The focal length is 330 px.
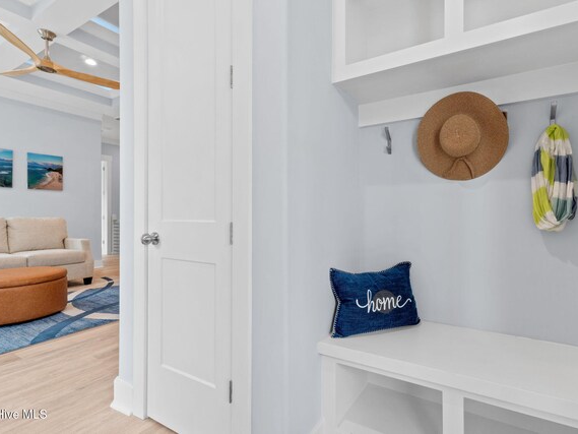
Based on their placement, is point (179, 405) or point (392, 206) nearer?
point (179, 405)

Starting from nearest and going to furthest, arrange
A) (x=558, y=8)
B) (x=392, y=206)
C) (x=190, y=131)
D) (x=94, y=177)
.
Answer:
1. (x=558, y=8)
2. (x=190, y=131)
3. (x=392, y=206)
4. (x=94, y=177)

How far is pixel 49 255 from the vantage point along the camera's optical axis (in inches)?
163

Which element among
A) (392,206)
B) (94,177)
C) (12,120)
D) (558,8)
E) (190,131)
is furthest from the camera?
(94,177)

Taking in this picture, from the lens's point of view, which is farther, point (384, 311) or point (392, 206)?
point (392, 206)

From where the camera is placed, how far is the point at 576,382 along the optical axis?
1.06 meters

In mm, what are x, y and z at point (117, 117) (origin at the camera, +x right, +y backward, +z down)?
(-3061, -5785, -1772)

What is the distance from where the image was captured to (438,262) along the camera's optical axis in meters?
1.63

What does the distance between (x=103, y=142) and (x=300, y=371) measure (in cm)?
788

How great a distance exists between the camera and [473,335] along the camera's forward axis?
1445 millimetres

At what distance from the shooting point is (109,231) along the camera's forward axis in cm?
770

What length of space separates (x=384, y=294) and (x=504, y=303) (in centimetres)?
52

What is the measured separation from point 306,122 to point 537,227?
1032 mm

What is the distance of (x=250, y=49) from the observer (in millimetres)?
1237

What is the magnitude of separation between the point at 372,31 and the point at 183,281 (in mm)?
1598

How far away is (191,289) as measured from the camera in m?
1.44

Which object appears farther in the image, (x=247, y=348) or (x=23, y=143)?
(x=23, y=143)

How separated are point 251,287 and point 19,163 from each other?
5447 millimetres

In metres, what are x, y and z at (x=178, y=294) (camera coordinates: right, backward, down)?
(-0.51, -1.49, 0.35)

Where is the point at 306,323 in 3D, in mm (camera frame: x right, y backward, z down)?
(66, -1290, 416)

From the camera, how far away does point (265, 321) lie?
4.03 ft

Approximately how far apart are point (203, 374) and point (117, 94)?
17.0ft

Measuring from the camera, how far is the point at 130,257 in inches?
65.8
